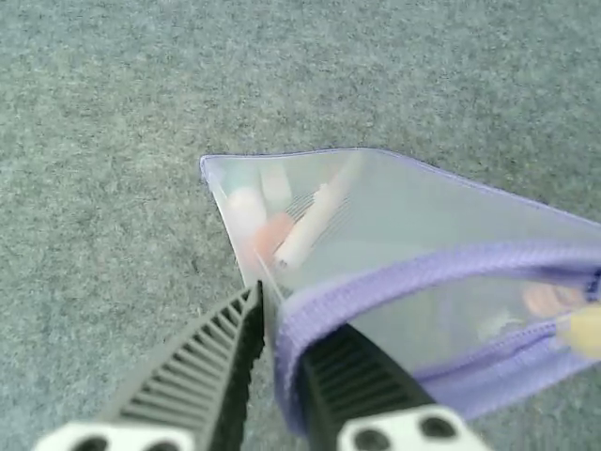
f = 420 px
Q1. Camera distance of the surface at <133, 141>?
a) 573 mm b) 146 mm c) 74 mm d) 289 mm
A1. d)

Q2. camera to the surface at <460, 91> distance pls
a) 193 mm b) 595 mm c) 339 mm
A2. c)

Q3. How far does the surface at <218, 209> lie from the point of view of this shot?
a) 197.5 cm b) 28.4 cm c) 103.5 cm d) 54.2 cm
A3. b)

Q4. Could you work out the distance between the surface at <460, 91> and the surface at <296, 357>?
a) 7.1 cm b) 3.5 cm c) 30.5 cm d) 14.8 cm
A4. c)

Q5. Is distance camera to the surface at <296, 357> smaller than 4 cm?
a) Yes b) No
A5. b)

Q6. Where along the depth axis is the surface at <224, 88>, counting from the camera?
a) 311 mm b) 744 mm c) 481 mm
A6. a)

